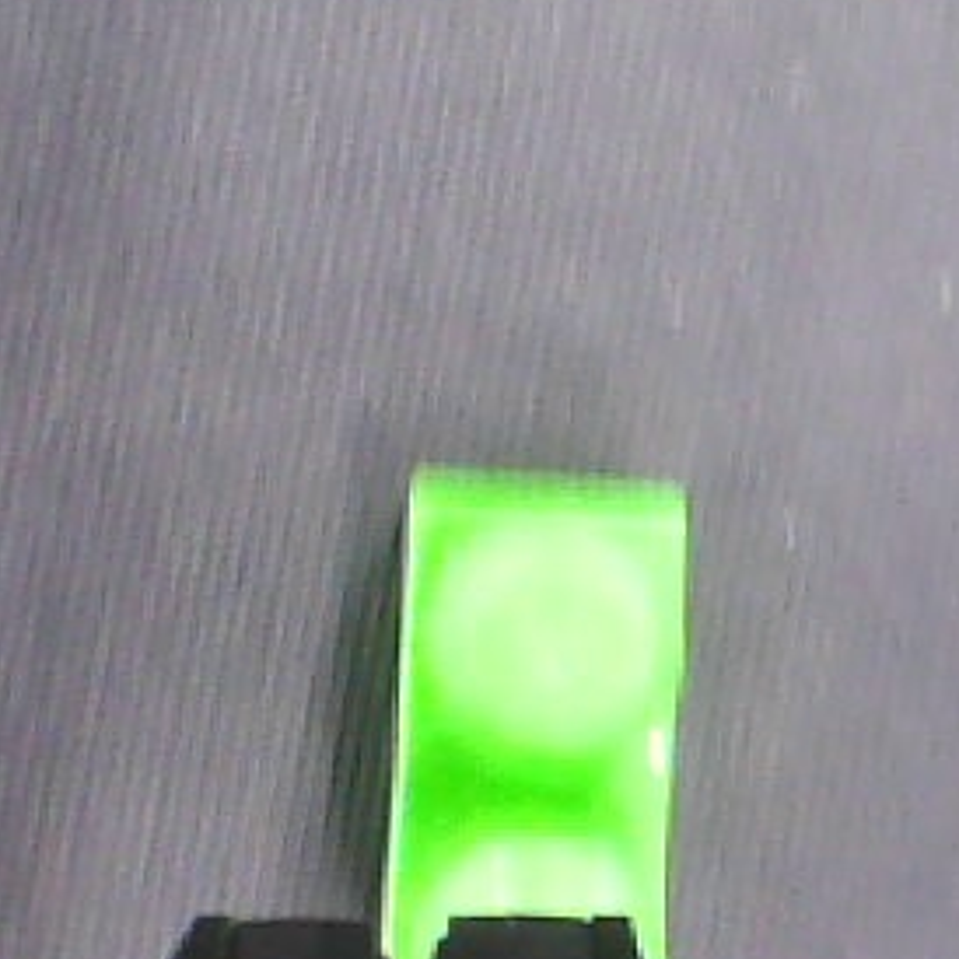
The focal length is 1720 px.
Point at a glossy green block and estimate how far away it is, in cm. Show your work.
Location: (540, 652)
Edge pixels: (397, 742), (669, 758)
Size in pixels = √((669 − 397)² + (758 − 742)²) = 272 px
Real size ≈ 2.7 cm
Distance = focal length × real size / size in pixels = 1720 × 2.7 / 272 = 17.1 cm
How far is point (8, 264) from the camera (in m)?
0.213
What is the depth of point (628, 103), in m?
0.209
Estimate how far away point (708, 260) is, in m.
0.209
